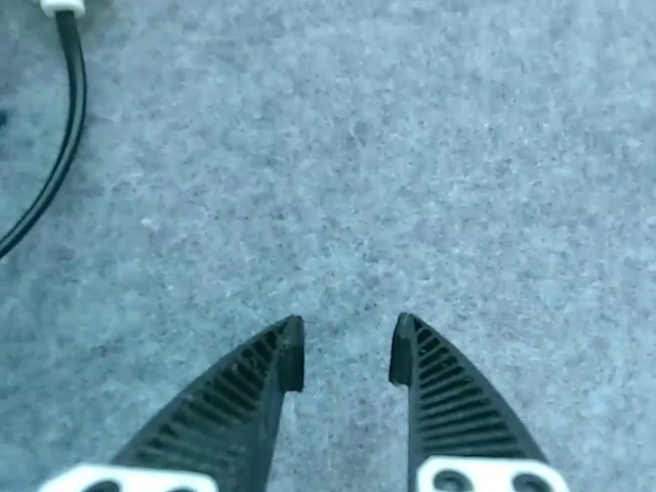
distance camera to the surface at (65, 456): 12.4 cm.
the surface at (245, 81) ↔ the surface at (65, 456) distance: 11.9 cm.
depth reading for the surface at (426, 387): 9.7 cm.
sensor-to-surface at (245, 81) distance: 14.5 cm.
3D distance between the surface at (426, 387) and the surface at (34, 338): 10.7 cm.
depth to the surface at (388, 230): 14.1 cm.
